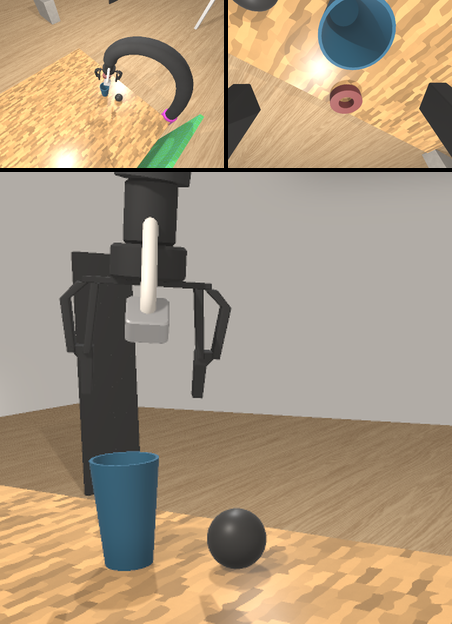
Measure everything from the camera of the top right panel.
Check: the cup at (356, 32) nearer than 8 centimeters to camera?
No.
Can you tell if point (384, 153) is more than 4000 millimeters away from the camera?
No.
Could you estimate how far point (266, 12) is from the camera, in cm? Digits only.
20.0
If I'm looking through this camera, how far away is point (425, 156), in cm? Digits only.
185.5
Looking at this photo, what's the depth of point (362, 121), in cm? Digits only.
135.3
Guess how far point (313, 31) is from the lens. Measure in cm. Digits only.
22.1
